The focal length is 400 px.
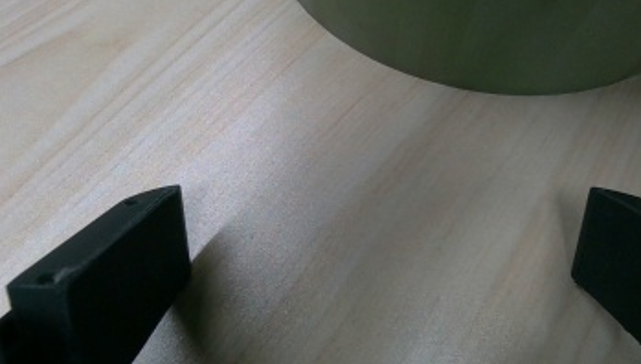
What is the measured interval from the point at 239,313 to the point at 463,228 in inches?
2.32

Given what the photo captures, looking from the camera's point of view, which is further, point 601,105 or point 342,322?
point 601,105

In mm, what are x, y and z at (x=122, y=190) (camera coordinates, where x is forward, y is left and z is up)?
(110, 53, -2)

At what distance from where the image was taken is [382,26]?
0.111m

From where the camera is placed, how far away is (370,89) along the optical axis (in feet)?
0.397

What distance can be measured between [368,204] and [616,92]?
8.6 cm

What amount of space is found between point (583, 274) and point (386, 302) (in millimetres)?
47

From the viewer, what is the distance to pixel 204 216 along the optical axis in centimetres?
10.6

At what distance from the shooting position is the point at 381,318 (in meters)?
0.092

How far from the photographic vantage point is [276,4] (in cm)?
13.9

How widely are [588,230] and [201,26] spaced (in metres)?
0.127

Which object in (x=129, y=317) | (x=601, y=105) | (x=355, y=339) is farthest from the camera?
(x=601, y=105)

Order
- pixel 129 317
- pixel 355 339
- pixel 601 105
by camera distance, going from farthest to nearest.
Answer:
pixel 601 105 → pixel 355 339 → pixel 129 317

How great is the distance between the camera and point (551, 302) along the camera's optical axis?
0.092 m

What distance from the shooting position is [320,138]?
0.114 metres

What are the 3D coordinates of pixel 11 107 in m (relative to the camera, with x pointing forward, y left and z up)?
(0.124, 0.092, 0.022)

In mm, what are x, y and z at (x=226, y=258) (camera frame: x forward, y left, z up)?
(101, 23, -19)

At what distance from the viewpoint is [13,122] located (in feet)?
0.400

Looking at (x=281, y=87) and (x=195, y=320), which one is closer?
(x=195, y=320)

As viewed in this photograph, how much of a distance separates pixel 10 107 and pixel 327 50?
0.098 m

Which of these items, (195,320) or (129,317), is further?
(195,320)

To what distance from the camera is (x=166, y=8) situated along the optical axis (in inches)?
5.52
